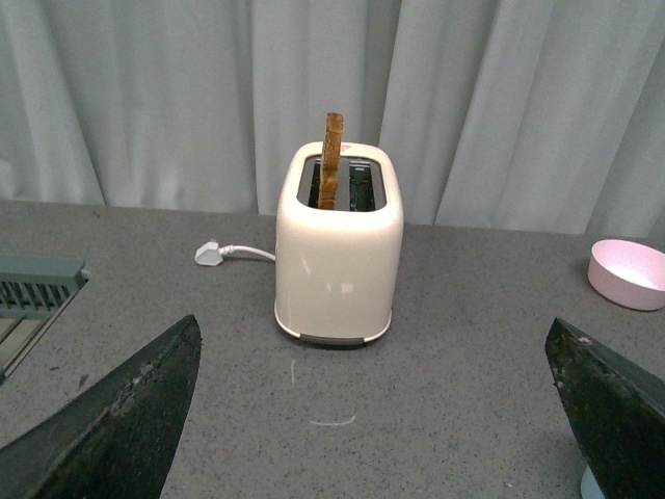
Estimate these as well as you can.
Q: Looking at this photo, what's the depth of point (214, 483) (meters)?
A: 0.333 meters.
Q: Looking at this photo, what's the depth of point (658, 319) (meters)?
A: 0.536 meters.
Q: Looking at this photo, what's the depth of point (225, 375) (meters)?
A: 0.424 meters.
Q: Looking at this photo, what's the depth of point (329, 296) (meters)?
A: 0.419 meters.
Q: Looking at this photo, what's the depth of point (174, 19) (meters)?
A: 0.548 meters.
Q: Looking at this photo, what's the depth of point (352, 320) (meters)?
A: 0.435 meters.
